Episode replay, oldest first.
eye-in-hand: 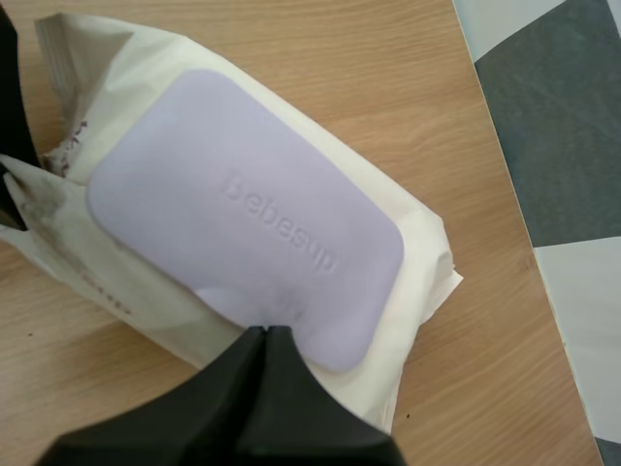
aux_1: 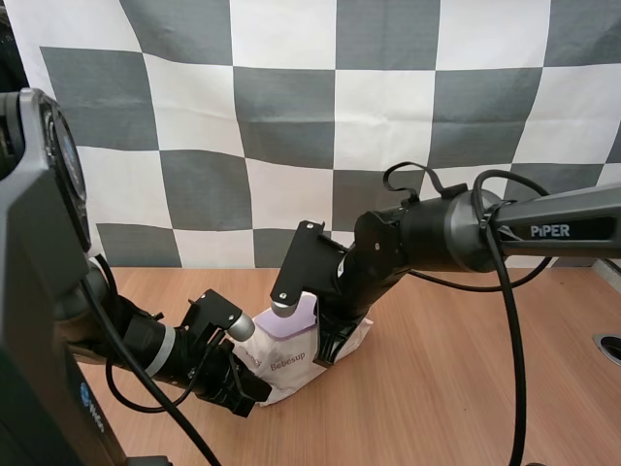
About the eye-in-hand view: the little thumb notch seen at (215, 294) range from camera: 11 cm
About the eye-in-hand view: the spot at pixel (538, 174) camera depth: 28 cm
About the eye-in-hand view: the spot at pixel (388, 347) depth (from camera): 14 cm
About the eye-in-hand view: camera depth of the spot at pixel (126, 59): 12 cm
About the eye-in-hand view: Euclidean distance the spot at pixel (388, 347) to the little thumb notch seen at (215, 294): 7 cm
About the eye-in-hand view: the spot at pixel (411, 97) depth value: 27 cm
